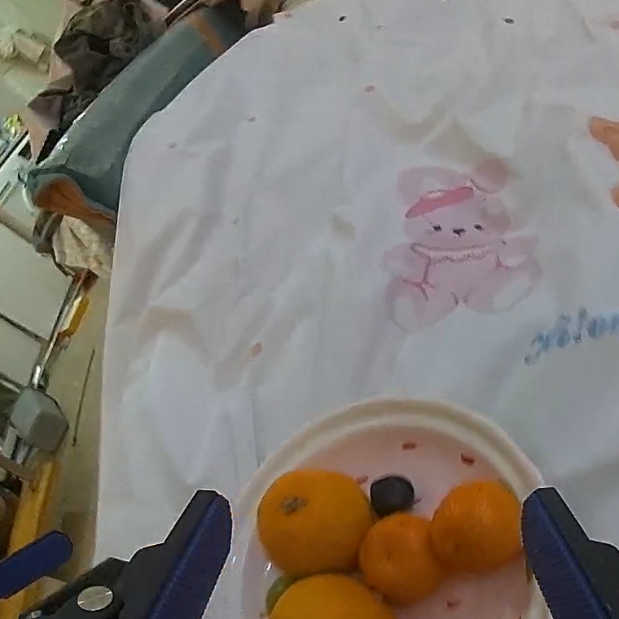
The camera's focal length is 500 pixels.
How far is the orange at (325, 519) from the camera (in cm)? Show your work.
True size ≈ 6.0 cm
Endpoints: (257, 528), (372, 514)
Apparent size = √((372 − 257)² + (528 − 514)²) = 116 px
Distance = focal length × true size / apparent size = 500 × 6.0 / 116 = 25.9 cm
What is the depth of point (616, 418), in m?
0.216
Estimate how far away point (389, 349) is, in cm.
31.8
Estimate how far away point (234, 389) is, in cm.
36.5
